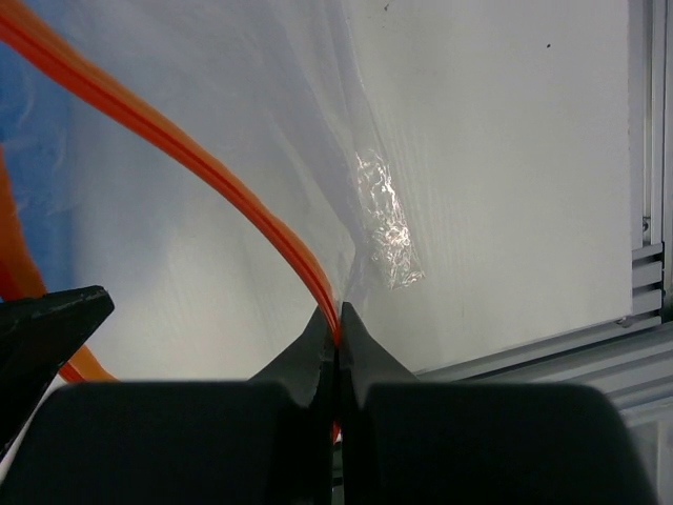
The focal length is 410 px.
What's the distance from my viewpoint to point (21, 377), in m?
About 0.128 metres.
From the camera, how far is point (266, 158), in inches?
12.0 inches, roughly.
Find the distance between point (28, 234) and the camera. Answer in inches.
Looks like 11.9 inches.
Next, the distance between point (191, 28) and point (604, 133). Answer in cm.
Just about 32.1 centimetres.
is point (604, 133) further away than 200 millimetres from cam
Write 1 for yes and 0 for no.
1
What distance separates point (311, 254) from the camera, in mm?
I'd say 329 millimetres.
